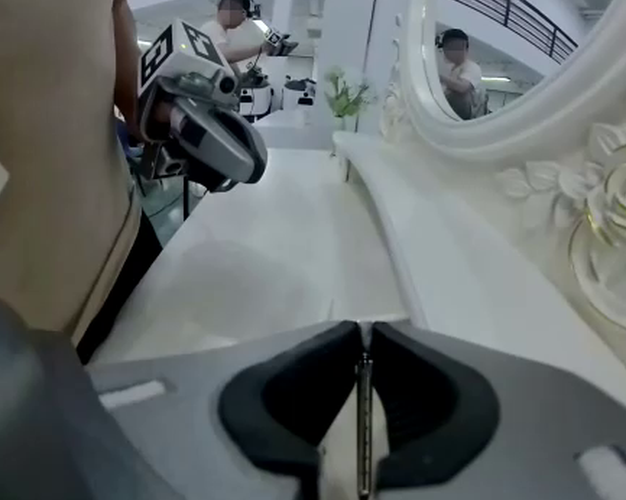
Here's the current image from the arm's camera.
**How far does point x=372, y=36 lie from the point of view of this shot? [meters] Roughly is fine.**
Close to 0.76 meters.

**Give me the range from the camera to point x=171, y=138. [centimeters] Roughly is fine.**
About 21 centimeters.

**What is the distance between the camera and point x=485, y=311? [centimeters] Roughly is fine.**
11 centimeters, roughly.

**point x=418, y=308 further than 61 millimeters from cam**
Yes

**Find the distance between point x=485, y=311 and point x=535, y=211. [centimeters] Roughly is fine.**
Estimated: 12 centimeters.

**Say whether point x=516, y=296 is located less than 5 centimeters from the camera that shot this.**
No

